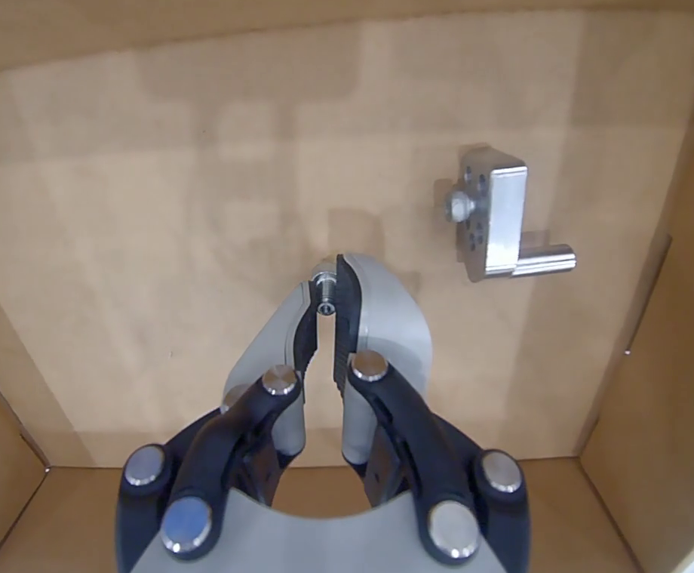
Estimate the depth separation of the spot at pixel 62,555 relative to the small silver bolt at 323,290. I need it in centimeters. Number only.

2.8

What's nearer the camera in this picture, the pin at 548,261 or the spot at pixel 287,47?

spot at pixel 287,47

Checking: how far is the spot at pixel 354,396 from my camera right now (centimeters)? Number only.

8.8

